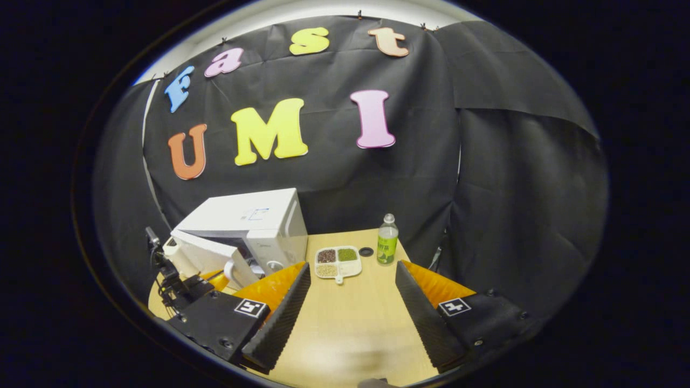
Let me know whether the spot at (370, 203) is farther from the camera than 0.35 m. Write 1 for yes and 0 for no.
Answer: 1
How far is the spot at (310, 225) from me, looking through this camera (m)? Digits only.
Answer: 0.881
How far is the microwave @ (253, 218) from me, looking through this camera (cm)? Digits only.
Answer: 43.2
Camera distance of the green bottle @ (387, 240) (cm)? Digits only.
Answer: 48.6
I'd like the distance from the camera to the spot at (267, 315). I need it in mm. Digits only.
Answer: 62
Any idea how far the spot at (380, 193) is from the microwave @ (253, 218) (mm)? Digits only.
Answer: 597
